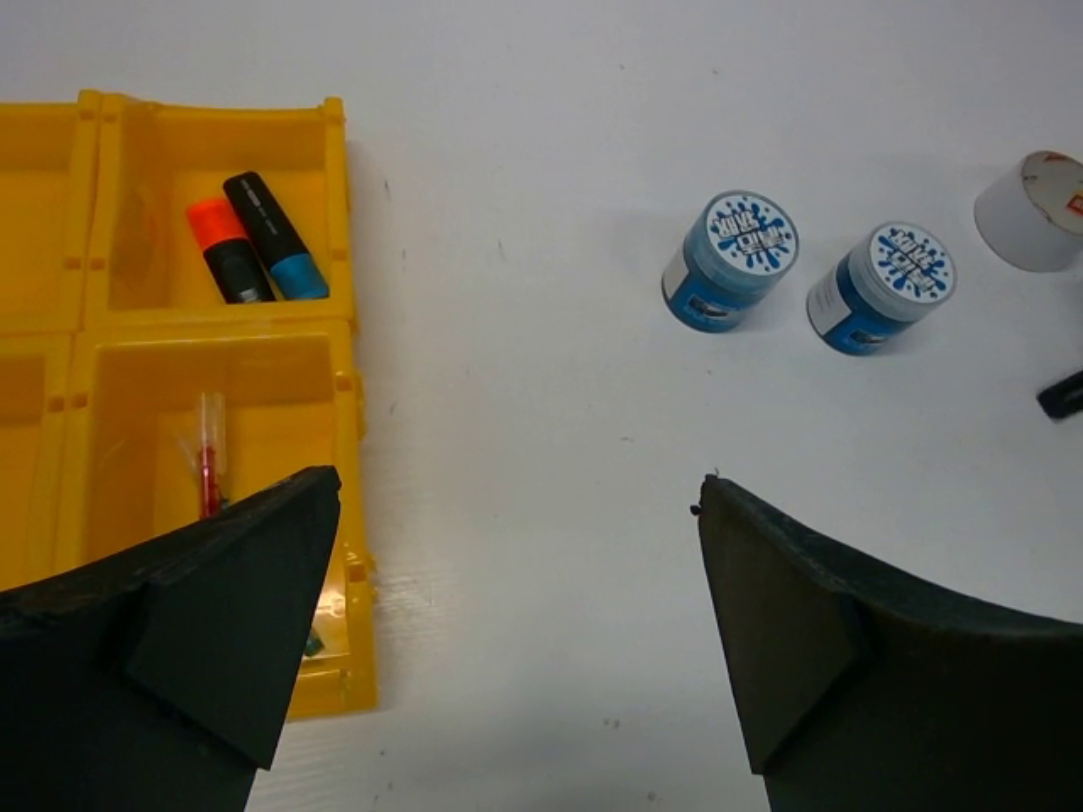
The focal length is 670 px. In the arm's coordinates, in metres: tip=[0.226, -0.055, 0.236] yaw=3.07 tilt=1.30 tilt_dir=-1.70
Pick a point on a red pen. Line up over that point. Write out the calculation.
Red pen: pixel (212, 459)
Going straight down, the gripper lands at: (448, 609)
Gap right in the picture ≈ -0.129 m
Gap up in the picture ≈ 0.070 m
Picture right, in the arm's axes = (cos(yaw), sin(yaw)) = (cos(3.07), sin(3.07)) = (-0.997, 0.072)
Picture up, in the arm's axes = (-sin(yaw), cos(yaw)) = (-0.072, -0.997)
Move = gap right × picture right + gap up × picture up = -0.129 × (-0.997, 0.072) + 0.070 × (-0.072, -0.997) = (0.124, -0.079) m
New position = tip + move = (0.226, -0.055) + (0.124, -0.079) = (0.350, -0.134) m
Length of the move = √(0.124² + (-0.079)²) = 0.147 m
Lined up to begin with (within 0.02 m)? 0.147 ≥ 0.02, so no
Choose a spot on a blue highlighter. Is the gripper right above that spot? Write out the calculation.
Blue highlighter: pixel (280, 237)
Going straight down, the gripper lands at: (448, 609)
Gap right in the picture ≈ -0.115 m
Gap up in the picture ≈ 0.208 m
Picture right, in the arm's axes = (cos(yaw), sin(yaw)) = (cos(3.07), sin(3.07)) = (-0.997, 0.072)
Picture up, in the arm's axes = (-sin(yaw), cos(yaw)) = (-0.072, -0.997)
Move = gap right × picture right + gap up × picture up = -0.115 × (-0.997, 0.072) + 0.208 × (-0.072, -0.997) = (0.100, -0.216) m
New position = tip + move = (0.226, -0.055) + (0.100, -0.216) = (0.326, -0.271) m
Length of the move = √(0.100² + (-0.216)²) = 0.238 m
Lined up (within 0.02 m)? 0.238 ≥ 0.02, so no
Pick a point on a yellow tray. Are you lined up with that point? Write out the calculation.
Yellow tray: pixel (347, 339)
Going straight down, the gripper lands at: (448, 609)
Gap right in the picture ≈ -0.060 m
Gap up in the picture ≈ 0.114 m
Picture right, in the arm's axes = (cos(yaw), sin(yaw)) = (cos(3.07), sin(3.07)) = (-0.997, 0.072)
Picture up, in the arm's axes = (-sin(yaw), cos(yaw)) = (-0.072, -0.997)
Move = gap right × picture right + gap up × picture up = -0.060 × (-0.997, 0.072) + 0.114 × (-0.072, -0.997) = (0.052, -0.118) m
New position = tip + move = (0.226, -0.055) + (0.052, -0.118) = (0.278, -0.173) m
Length of the move = √(0.052² + (-0.118)²) = 0.129 m
Lined up (within 0.02 m)? 0.129 ≥ 0.02, so no
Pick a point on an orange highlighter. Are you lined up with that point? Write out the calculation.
Orange highlighter: pixel (217, 246)
Going straight down, the gripper lands at: (448, 609)
Gap right in the picture ≈ -0.149 m
Gap up in the picture ≈ 0.198 m
Picture right, in the arm's axes = (cos(yaw), sin(yaw)) = (cos(3.07), sin(3.07)) = (-0.997, 0.072)
Picture up, in the arm's axes = (-sin(yaw), cos(yaw)) = (-0.072, -0.997)
Move = gap right × picture right + gap up × picture up = -0.149 × (-0.997, 0.072) + 0.198 × (-0.072, -0.997) = (0.134, -0.208) m
New position = tip + move = (0.226, -0.055) + (0.134, -0.208) = (0.360, -0.263) m
Length of the move = √(0.134² + (-0.208)²) = 0.247 m
Lined up (within 0.02 m)? 0.247 ≥ 0.02, so no
